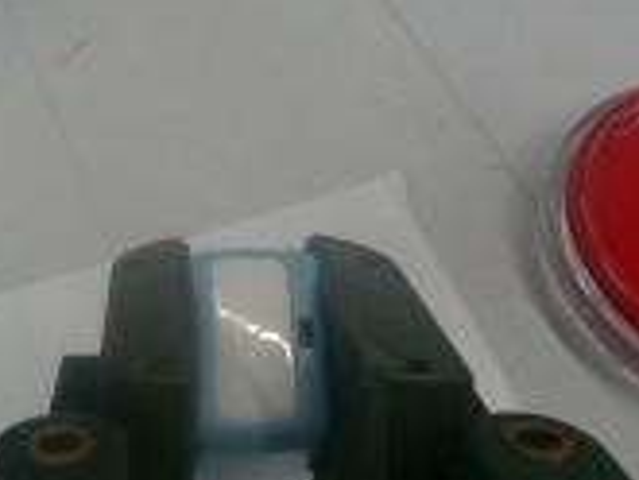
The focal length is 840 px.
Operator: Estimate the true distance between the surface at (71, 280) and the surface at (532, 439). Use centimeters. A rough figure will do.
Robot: approximately 12 cm
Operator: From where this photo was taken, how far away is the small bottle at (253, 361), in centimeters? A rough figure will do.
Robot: approximately 8 cm
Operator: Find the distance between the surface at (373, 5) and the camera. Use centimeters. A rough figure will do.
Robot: approximately 23 cm
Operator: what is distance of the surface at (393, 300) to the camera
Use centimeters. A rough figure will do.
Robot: approximately 8 cm
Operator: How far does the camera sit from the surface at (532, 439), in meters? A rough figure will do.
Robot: approximately 0.07 m
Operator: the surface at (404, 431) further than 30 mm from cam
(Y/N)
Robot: Y
